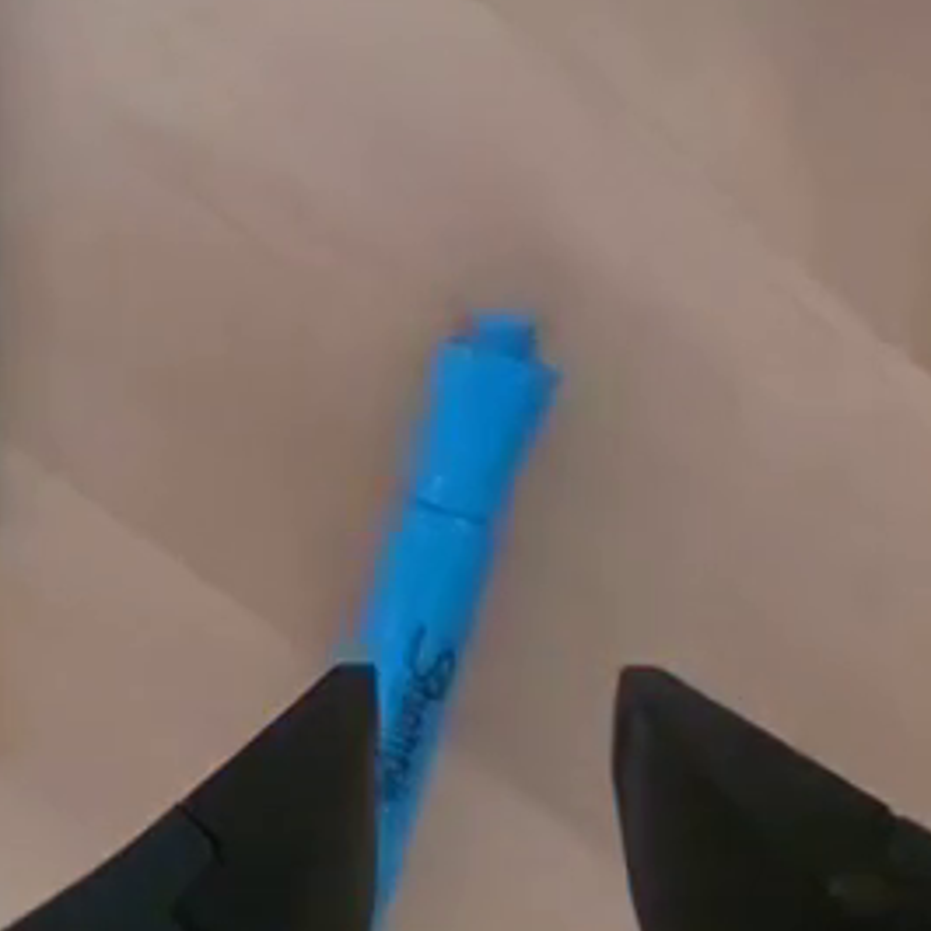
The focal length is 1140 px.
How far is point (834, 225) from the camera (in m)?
0.165
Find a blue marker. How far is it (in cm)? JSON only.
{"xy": [446, 582], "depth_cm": 16.2}
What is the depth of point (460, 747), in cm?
18.5
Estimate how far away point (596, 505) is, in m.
0.175
